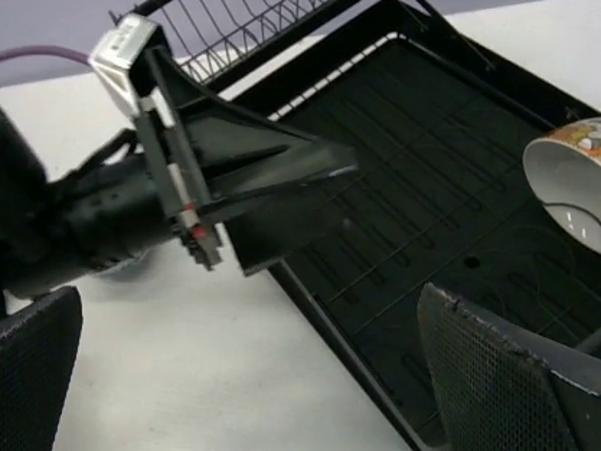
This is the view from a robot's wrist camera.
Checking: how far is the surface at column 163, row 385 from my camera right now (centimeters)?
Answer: 56.0 cm.
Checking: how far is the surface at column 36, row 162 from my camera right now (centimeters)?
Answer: 28.8 cm.
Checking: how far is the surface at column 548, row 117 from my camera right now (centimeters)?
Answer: 54.5 cm.
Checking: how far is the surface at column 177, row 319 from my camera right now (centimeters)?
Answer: 59.9 cm.
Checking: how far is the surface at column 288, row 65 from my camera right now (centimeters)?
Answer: 63.2 cm.
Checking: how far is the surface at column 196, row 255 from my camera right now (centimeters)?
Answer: 32.1 cm.
